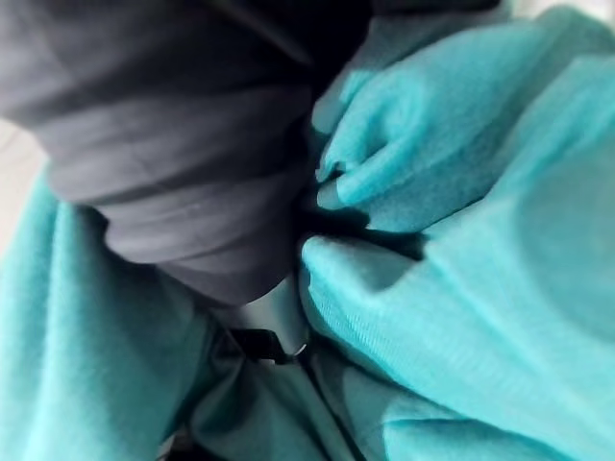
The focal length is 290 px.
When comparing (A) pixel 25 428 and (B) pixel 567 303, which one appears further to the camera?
(A) pixel 25 428

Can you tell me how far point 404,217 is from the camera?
0.065 metres

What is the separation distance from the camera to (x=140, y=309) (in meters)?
0.067

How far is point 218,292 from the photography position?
7.1 cm

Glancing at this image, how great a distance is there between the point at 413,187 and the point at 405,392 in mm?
47

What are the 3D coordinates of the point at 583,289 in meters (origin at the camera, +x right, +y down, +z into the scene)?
(0.046, 0.008, 0.047)

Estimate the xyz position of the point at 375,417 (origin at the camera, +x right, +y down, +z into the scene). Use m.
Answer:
(0.018, 0.042, 0.069)

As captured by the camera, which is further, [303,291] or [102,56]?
[303,291]

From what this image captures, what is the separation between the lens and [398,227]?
0.215 ft

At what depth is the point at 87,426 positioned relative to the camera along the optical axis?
0.056m

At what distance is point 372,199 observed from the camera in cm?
6.5

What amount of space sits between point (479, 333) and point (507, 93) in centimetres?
4.9

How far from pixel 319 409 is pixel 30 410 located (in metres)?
0.068

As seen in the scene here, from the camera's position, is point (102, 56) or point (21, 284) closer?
point (102, 56)

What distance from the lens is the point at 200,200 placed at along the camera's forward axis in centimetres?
6.2

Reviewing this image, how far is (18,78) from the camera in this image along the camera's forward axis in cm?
4.6

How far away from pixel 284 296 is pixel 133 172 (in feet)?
0.147

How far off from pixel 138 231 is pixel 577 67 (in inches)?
3.80

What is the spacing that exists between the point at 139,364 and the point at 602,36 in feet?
0.427

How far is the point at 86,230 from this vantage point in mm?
64

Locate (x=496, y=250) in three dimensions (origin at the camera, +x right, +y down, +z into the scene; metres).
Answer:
(0.036, 0.001, 0.053)
